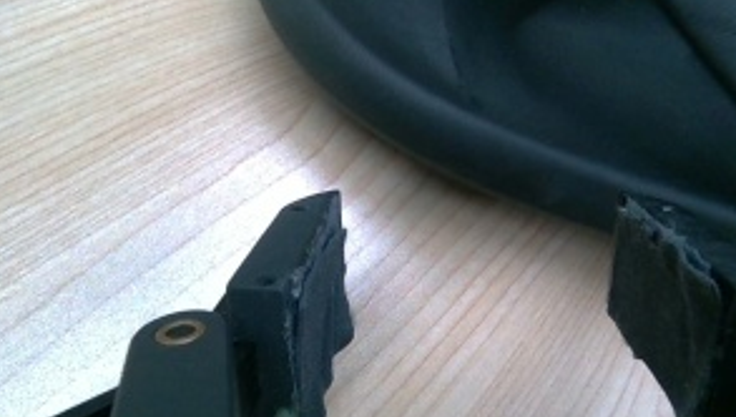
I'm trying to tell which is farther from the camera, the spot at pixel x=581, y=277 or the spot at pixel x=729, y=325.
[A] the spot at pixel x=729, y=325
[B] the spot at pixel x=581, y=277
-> [B]
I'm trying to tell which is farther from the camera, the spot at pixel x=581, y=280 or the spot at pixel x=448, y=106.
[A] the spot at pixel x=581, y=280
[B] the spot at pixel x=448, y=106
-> [A]
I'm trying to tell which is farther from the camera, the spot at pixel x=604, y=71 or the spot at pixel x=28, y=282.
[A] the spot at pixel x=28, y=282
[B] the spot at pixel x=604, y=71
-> [B]
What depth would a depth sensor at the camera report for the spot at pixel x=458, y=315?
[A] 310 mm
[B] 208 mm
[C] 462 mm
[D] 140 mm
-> [D]
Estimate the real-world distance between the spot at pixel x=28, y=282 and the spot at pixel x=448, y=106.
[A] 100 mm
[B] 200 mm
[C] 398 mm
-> [A]
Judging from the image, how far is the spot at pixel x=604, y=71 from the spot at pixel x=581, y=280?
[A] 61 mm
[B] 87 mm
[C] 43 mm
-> [A]
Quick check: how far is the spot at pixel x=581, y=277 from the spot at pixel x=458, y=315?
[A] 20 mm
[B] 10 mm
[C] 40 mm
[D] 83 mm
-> [C]
